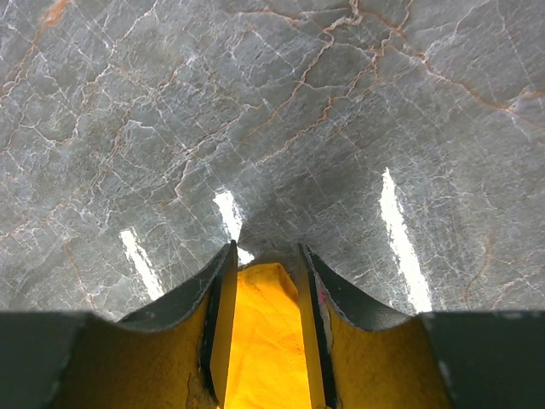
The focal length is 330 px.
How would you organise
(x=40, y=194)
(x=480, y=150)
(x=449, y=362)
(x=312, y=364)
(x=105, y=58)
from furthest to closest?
(x=40, y=194) → (x=105, y=58) → (x=480, y=150) → (x=312, y=364) → (x=449, y=362)

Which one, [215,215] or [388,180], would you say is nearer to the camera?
[388,180]

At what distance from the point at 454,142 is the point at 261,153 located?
3.02 inches

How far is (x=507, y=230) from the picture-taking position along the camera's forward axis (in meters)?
0.132

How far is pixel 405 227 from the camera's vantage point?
0.458ft

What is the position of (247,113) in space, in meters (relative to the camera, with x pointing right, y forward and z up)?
(-0.010, 0.140, 0.039)

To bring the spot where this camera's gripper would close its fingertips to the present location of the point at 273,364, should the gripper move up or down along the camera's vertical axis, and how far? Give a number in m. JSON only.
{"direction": "down", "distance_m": 0.061}

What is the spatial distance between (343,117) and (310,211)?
4.2 cm

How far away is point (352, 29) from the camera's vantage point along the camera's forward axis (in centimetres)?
12.4

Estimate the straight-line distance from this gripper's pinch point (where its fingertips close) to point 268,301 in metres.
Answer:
0.027

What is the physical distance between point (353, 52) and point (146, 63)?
0.087m

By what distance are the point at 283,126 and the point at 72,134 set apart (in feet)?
0.342

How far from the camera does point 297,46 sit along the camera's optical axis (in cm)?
12.9

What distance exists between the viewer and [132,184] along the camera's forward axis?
161 mm

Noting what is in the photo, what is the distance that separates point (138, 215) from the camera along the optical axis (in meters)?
0.165

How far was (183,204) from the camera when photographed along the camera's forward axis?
158 millimetres

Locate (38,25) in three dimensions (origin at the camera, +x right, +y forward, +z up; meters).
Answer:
(-0.105, 0.149, 0.081)

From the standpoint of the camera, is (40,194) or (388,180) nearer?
(388,180)

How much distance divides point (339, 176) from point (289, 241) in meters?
0.037

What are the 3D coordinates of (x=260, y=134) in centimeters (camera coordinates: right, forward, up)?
(-0.5, 14.2, 3.0)

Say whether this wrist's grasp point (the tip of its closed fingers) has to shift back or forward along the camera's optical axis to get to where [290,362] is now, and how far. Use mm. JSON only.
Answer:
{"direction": "forward", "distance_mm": 19}

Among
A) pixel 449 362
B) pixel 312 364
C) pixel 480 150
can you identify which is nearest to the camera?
pixel 449 362

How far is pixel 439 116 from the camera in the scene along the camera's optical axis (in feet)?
0.412

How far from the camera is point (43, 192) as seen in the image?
17.4 cm

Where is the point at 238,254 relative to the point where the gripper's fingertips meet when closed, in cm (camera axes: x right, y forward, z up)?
(-1.3, 0.4, -0.2)

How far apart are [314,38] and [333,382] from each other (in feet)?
0.382

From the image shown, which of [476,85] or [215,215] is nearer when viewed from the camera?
[476,85]
